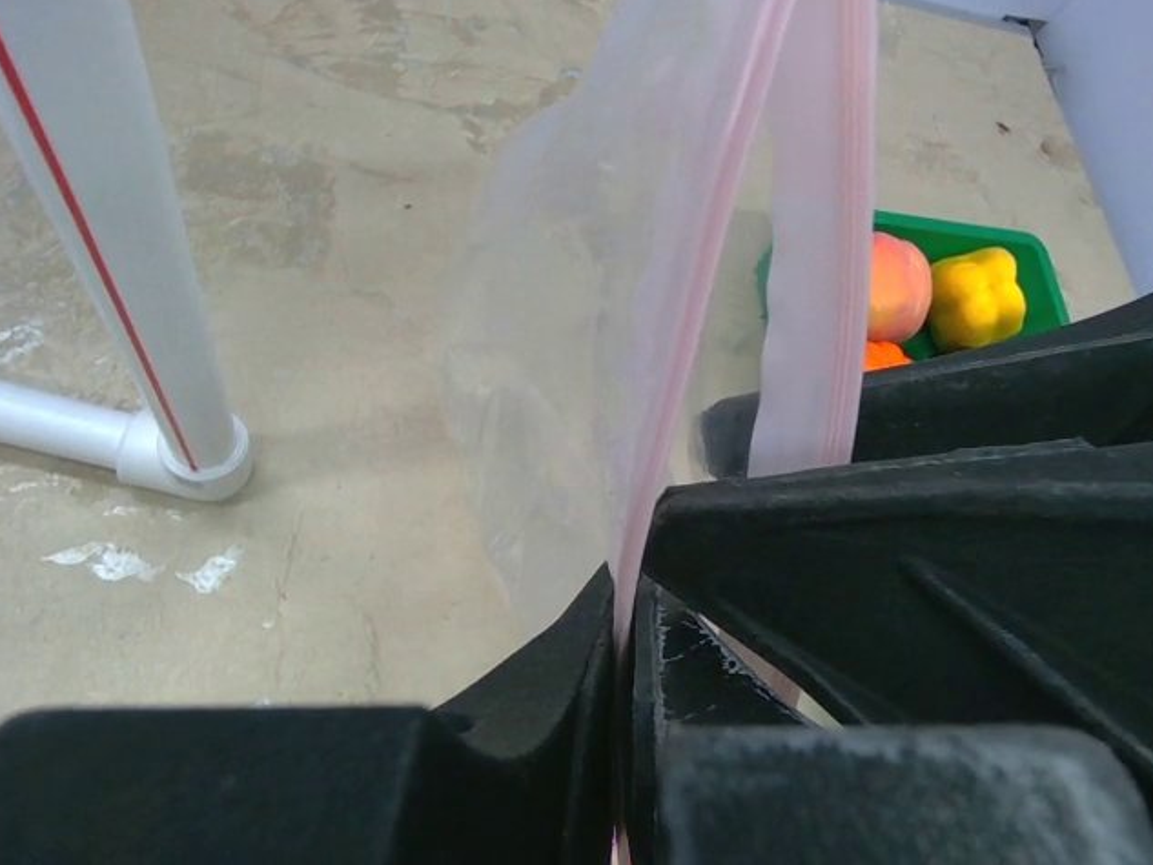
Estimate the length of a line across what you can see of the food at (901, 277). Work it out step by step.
Real size ≈ 6.7 cm
Opposite edges: (897, 343), (904, 241)
Size in the image = √((904 − 897)² + (343 − 241)²) = 102 px
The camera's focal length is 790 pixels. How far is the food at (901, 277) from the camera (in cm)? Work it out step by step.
Depth = focal length × real size / size in the image = 790 × 6.7 / 102 = 51.9 cm
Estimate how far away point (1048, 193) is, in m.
0.749
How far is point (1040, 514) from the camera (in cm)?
9.0
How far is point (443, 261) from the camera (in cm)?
45.3
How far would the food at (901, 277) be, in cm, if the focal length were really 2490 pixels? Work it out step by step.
Depth = focal length × real size / size in the image = 2490 × 6.7 / 102 = 163.6 cm
